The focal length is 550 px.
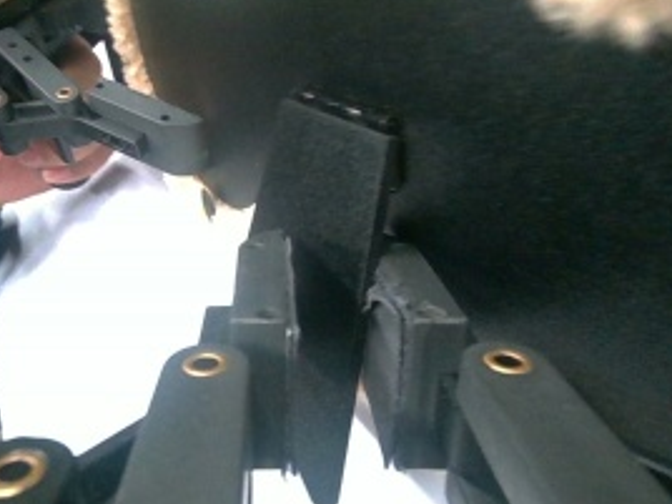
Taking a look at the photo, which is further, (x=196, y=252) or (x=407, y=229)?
(x=196, y=252)

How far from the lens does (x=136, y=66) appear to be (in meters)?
0.20

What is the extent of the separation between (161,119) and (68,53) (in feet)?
0.28

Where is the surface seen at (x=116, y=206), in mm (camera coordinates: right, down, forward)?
(-109, -22, 260)

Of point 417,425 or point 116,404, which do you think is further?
point 116,404

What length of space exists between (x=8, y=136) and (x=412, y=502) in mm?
166

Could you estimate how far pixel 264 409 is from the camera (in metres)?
0.07

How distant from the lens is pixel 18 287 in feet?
0.88

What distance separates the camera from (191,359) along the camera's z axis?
0.213 feet

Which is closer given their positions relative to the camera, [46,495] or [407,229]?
[46,495]

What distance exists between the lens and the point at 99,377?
0.20 m

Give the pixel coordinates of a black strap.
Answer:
(327, 194)

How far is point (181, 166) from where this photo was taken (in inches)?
6.96

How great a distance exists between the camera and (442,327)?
0.07 metres

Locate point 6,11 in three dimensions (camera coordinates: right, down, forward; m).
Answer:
(-0.118, -0.087, 0.181)

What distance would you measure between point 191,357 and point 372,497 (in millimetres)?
82

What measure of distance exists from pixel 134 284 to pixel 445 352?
0.17 meters

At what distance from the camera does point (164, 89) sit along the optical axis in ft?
0.65
